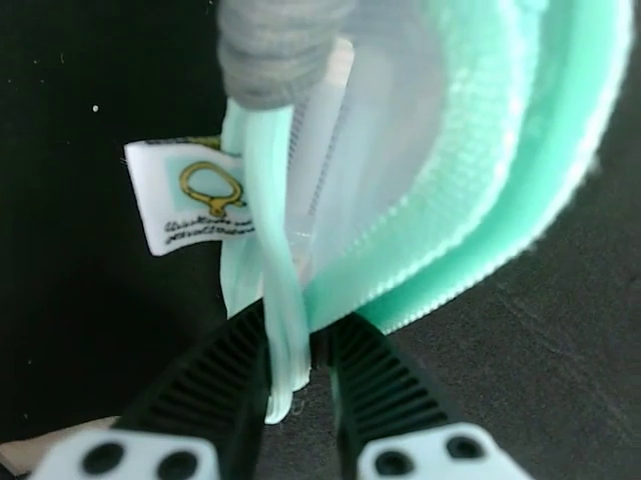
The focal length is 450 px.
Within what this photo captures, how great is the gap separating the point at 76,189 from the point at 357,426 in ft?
0.699

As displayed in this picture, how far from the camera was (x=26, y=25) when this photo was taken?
0.789 feet

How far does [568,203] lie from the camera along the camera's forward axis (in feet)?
1.130

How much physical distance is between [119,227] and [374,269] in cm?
17.0

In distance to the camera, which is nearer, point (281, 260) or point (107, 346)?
point (281, 260)

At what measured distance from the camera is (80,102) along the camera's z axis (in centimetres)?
24.5

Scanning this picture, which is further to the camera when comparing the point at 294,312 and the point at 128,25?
the point at 128,25

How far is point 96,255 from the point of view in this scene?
23.9cm

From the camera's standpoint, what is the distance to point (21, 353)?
22.3 cm

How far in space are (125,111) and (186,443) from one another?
8.66 inches

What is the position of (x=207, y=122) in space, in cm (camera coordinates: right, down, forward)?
(-6.3, -6.4, 26.2)

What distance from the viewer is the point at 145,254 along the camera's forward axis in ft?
0.808

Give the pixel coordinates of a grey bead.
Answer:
(275, 45)

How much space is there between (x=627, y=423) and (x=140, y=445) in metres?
0.394

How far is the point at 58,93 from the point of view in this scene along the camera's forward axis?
0.793 feet

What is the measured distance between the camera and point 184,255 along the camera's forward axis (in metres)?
0.250

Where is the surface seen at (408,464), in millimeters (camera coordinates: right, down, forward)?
(15, 38, 75)

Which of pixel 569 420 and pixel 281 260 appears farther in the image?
pixel 569 420

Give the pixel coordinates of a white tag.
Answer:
[191,195]
